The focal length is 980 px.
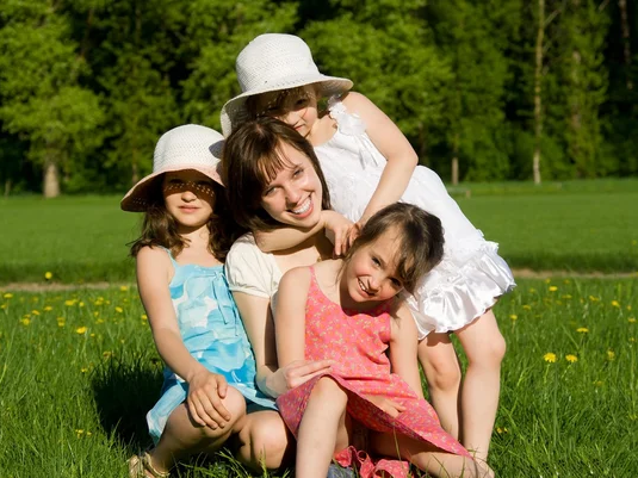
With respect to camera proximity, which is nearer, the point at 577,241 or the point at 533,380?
the point at 533,380

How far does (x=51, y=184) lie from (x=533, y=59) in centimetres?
1929

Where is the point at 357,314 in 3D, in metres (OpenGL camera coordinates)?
(0.12, -0.23, -3.00)

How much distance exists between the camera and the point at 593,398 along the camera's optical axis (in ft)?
11.9

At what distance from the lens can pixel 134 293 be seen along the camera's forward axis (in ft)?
23.1

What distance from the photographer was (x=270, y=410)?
2.97 meters

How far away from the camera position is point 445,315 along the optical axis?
3.18m

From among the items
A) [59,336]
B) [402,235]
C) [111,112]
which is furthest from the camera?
[111,112]

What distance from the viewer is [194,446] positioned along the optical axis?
2933mm

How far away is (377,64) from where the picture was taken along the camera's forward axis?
3325 centimetres

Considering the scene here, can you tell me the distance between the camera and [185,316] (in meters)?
3.27

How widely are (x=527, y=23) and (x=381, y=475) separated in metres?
38.2

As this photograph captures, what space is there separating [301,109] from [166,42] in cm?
3504

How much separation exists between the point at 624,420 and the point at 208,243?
5.12 feet

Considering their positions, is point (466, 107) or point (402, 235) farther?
point (466, 107)

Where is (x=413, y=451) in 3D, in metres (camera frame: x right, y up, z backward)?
(0.28, -0.63, -2.90)

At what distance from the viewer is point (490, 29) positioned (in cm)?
3869

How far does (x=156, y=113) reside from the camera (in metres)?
34.3

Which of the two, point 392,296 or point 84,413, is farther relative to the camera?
point 84,413

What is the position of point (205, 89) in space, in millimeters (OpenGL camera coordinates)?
(-3986, 5245, -34373)

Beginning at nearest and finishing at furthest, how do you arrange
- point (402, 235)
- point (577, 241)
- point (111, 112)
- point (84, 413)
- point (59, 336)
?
point (402, 235)
point (84, 413)
point (59, 336)
point (577, 241)
point (111, 112)

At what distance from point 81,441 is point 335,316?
0.98 meters

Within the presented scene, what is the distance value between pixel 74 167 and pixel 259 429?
3477 centimetres
